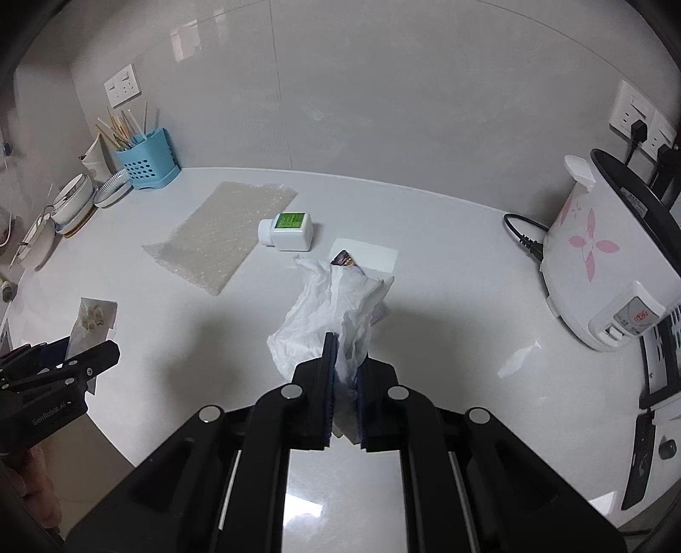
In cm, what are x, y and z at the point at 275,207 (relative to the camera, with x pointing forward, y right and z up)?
(40.7, -11.6, 11.4)

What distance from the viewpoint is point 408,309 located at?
29.7cm

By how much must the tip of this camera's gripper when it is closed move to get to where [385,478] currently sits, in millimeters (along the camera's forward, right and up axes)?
(63, 35, -153)

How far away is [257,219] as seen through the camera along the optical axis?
15.45 inches

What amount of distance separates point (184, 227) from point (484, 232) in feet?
1.65

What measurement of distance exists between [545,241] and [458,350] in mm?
218

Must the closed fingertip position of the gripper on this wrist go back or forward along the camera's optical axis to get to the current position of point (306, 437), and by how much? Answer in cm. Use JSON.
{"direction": "back", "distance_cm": 6.8}

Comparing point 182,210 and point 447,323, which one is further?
point 182,210

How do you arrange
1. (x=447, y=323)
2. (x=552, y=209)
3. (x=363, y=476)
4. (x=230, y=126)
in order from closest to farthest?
(x=363, y=476) → (x=447, y=323) → (x=552, y=209) → (x=230, y=126)

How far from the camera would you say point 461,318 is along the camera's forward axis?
0.29m

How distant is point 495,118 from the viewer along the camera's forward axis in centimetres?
27.7

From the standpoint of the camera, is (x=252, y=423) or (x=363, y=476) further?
(x=363, y=476)

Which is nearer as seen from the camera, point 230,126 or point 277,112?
point 277,112

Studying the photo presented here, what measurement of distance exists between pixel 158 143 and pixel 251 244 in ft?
1.28

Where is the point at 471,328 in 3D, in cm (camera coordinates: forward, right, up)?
(27.9, 14.6, -6.0)

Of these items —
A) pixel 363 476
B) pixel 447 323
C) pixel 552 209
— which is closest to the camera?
pixel 363 476

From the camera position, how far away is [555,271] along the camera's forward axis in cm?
26.2

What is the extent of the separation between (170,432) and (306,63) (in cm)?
51.7

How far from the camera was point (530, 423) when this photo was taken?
8.08 inches

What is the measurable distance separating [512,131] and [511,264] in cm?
19.9

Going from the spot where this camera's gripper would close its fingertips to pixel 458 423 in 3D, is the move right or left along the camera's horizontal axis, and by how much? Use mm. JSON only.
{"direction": "right", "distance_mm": 33}

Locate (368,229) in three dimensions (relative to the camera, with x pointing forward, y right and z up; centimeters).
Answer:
(37.2, 3.1, 6.9)

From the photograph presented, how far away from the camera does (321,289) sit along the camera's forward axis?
0.12 metres

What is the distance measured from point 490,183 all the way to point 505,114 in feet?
0.41

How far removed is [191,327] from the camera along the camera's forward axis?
287 millimetres

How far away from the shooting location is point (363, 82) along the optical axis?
0.981 feet

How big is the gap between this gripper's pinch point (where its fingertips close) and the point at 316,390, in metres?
0.05
